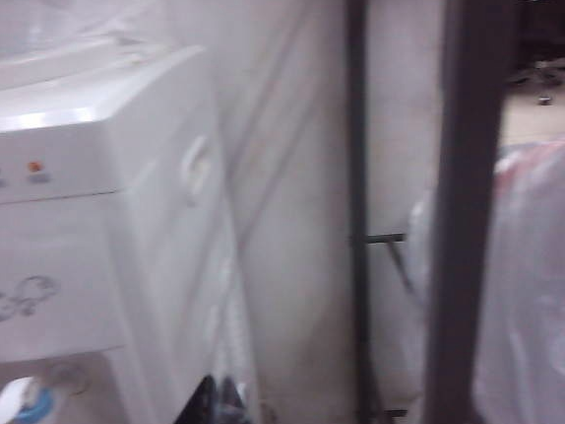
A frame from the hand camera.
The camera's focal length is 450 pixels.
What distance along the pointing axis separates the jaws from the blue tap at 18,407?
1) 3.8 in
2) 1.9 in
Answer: 1
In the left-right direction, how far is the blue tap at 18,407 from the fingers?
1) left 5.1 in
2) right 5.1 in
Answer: 1
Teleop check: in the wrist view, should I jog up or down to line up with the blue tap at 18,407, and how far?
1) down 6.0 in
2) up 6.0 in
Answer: 1
